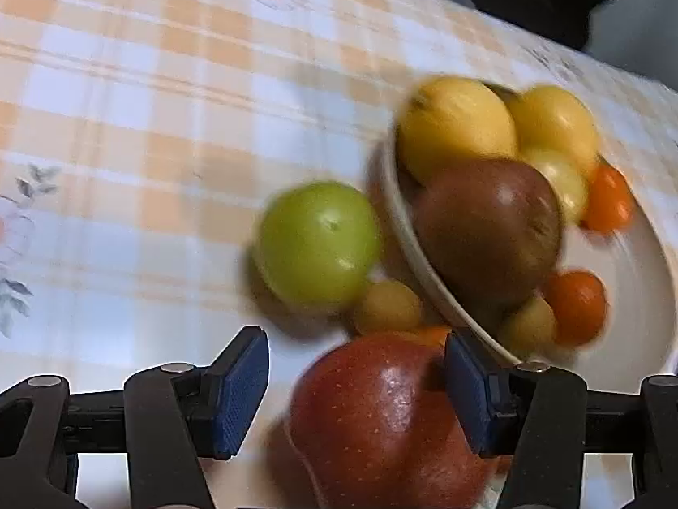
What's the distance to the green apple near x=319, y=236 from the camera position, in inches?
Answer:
7.9
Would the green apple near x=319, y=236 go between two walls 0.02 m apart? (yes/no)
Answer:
no
